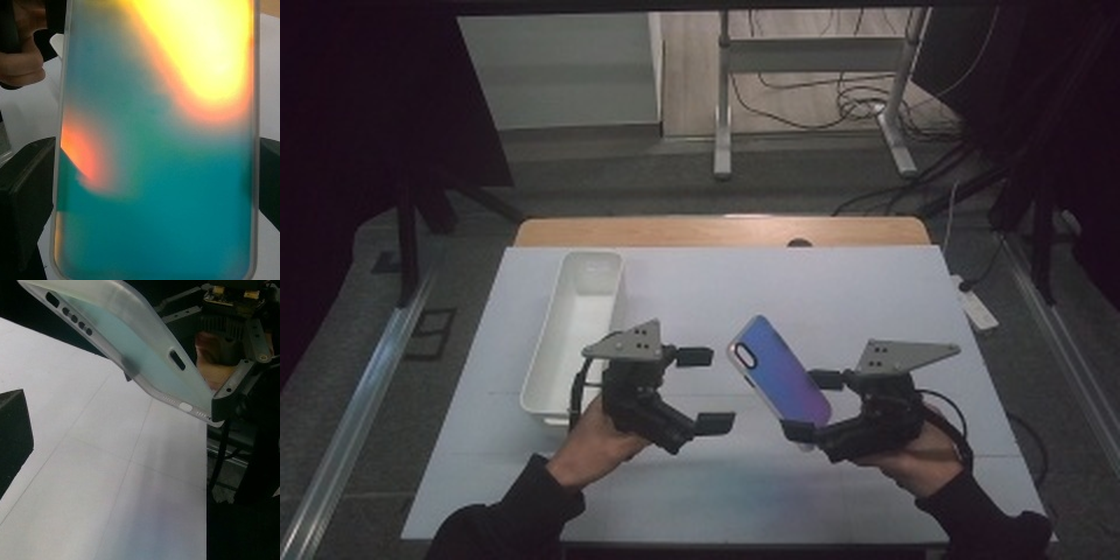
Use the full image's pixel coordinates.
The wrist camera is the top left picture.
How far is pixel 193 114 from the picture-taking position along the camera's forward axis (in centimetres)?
8.4

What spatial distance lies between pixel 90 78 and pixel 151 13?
0.029 m

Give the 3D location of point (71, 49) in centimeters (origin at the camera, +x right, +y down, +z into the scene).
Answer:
(-2.3, -3.0, 8.3)

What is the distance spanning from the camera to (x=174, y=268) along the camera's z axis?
8.1 centimetres

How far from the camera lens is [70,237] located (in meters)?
0.080

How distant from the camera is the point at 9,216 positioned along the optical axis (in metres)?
0.059

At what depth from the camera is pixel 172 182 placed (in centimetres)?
8.1

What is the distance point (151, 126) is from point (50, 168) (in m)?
0.034

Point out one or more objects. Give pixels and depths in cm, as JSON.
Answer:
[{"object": "case", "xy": [158, 164], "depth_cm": 8.1}]

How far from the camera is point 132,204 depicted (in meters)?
0.081

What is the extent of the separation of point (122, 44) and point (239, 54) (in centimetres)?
3.9

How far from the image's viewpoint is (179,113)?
0.273ft

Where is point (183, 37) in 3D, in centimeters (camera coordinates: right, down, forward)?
(1.4, -3.4, 8.5)

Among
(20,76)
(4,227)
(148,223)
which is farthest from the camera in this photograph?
(20,76)

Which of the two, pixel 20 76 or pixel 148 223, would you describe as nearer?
pixel 148 223

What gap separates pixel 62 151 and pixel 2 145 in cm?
153.4

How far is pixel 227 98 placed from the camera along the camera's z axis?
0.280ft

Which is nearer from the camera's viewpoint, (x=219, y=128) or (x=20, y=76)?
(x=219, y=128)
